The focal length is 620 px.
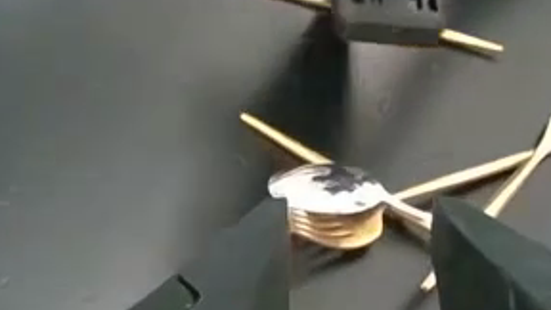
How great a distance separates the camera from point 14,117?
0.997ft

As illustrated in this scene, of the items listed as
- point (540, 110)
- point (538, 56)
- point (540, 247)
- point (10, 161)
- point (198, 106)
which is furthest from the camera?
point (538, 56)

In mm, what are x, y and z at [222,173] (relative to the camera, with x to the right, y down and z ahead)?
(-25, 9, 308)

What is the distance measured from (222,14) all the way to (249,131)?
0.099 meters

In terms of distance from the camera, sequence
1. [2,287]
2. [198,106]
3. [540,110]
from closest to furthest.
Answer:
[2,287] < [198,106] < [540,110]

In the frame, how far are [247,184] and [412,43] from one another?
0.110 metres

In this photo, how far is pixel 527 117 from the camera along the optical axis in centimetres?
38.8

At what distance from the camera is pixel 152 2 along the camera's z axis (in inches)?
15.12

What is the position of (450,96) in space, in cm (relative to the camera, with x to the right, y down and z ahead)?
(11.1, -3.7, 38.6)

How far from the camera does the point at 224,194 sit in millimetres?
300

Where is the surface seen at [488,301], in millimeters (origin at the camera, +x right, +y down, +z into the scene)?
(28, 19, 81)

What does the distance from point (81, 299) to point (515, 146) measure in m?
0.258

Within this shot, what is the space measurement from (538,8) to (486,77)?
0.402 feet

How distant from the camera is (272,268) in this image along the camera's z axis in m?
0.081

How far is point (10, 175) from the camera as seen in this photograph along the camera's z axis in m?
0.282

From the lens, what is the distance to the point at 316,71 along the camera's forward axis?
0.374 m

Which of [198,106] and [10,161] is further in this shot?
[198,106]

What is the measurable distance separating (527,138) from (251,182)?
181 mm

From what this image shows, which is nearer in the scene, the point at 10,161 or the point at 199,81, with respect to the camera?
the point at 10,161

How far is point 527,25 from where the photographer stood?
46.1 cm

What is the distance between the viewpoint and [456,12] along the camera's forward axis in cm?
45.2

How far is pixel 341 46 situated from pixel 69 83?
16.8 cm
